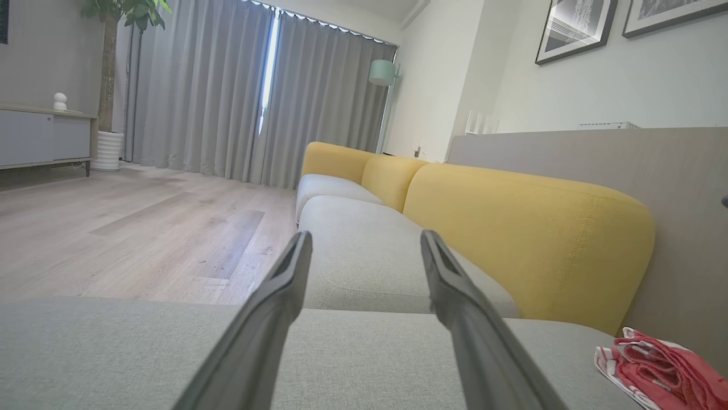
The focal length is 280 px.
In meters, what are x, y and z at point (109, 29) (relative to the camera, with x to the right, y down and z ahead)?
(-2.201, -1.628, 2.265)

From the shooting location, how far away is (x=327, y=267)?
2.220ft

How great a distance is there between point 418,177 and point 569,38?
3.407 ft

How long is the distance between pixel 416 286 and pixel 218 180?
3.14 m

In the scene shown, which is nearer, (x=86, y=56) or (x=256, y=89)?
(x=86, y=56)

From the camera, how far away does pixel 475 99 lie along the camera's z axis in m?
1.87

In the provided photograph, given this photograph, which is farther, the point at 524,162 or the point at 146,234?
the point at 146,234

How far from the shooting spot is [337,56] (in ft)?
11.00

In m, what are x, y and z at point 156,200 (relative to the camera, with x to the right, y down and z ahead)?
(-1.500, -0.125, 1.974)

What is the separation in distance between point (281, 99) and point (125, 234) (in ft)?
8.21

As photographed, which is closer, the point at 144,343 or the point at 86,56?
the point at 144,343

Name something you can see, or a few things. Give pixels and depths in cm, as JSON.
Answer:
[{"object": "garment", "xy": [660, 370], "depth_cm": 34.0}]

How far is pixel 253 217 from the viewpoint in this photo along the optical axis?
2.10m

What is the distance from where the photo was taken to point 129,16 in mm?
2204

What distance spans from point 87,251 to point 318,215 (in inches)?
38.57

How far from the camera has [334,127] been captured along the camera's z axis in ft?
11.60

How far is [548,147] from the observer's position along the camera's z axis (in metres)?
1.15

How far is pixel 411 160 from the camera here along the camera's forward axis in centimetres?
186.3
